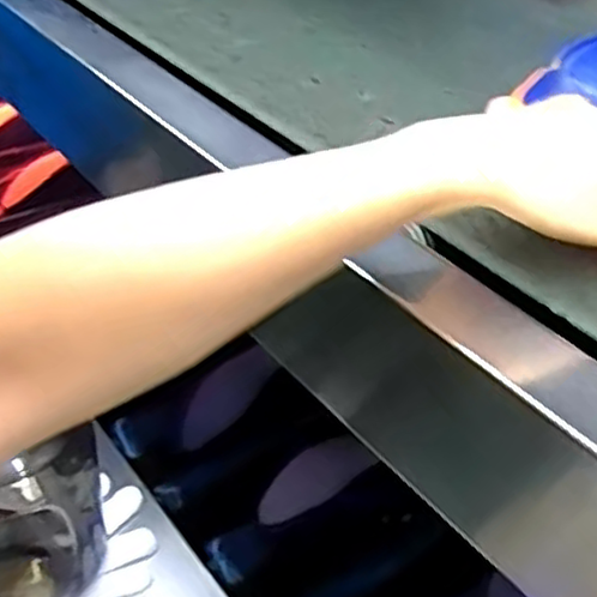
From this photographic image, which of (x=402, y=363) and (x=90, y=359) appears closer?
(x=90, y=359)

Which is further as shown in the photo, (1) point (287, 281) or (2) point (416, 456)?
(2) point (416, 456)

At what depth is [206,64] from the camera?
537mm

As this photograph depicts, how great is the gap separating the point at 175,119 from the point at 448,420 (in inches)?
15.16

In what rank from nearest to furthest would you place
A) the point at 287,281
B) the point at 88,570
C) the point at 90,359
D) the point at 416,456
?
1. the point at 90,359
2. the point at 287,281
3. the point at 88,570
4. the point at 416,456

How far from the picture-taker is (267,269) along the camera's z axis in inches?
11.17

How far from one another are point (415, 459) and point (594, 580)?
182mm

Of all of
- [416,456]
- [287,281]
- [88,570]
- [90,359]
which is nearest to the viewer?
[90,359]

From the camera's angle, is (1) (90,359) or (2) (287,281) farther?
(2) (287,281)

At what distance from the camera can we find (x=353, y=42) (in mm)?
609

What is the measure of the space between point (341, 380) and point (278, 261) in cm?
43.4

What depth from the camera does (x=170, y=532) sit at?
0.72 metres

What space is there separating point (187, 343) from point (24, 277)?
0.195 ft

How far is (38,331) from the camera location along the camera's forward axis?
26.1cm

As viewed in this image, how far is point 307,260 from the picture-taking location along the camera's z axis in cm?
29.2

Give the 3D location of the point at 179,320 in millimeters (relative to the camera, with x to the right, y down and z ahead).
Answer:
(-40, 7, 277)

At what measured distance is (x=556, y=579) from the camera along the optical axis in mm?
702

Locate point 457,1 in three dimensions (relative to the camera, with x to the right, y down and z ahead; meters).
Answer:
(0.149, -0.279, 0.720)

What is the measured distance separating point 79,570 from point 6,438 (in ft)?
1.44

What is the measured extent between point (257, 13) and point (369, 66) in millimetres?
110

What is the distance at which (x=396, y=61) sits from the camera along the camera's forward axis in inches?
23.61

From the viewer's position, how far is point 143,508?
728 mm

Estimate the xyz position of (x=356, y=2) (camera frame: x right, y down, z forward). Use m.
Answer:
(0.052, -0.264, 0.692)
